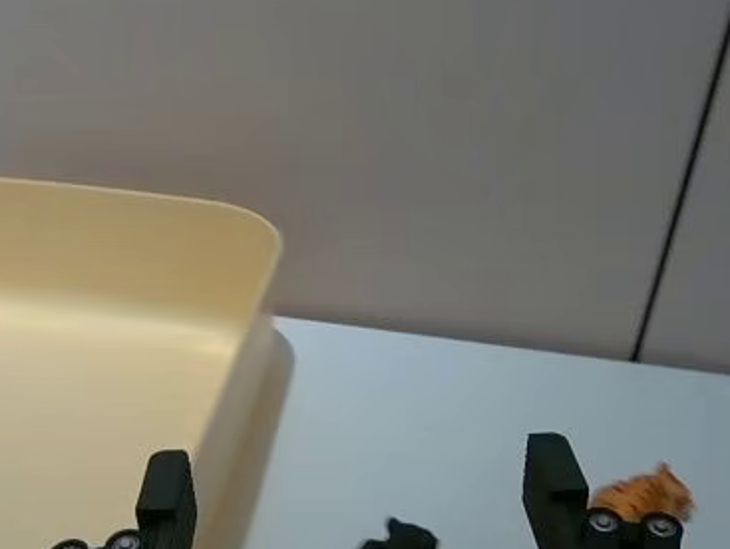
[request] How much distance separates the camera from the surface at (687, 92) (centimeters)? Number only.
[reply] 39.0
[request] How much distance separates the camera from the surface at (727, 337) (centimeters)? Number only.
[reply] 45.3
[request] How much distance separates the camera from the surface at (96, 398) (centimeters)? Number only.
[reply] 39.8
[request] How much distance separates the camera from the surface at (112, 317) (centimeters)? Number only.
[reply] 45.5
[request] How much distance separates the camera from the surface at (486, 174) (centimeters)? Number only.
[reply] 42.6
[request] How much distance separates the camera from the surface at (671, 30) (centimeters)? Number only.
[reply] 37.7
